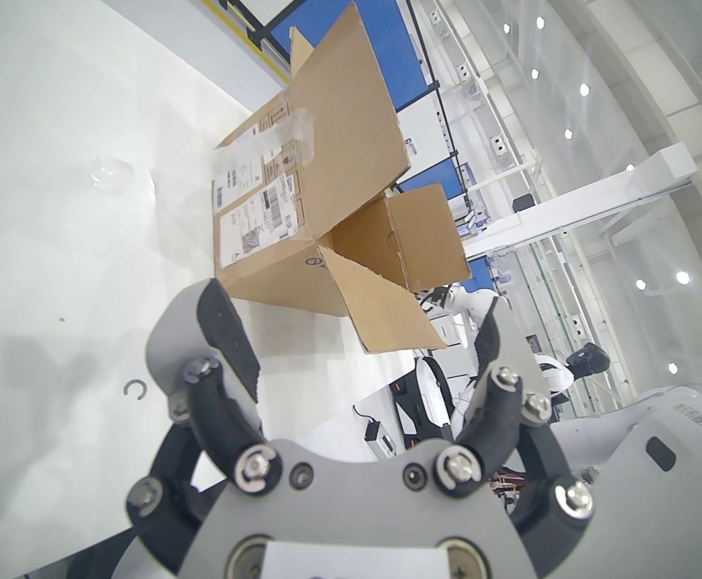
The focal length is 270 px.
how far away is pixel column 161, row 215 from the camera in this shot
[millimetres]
About 309 mm.
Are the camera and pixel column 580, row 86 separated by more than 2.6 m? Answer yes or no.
Yes.
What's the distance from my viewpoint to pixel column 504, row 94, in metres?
About 5.294 m.
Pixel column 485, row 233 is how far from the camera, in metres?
About 5.685 m.
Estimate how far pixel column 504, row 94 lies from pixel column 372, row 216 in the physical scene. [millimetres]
About 6902 mm.
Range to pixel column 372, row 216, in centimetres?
About 59.2 cm.
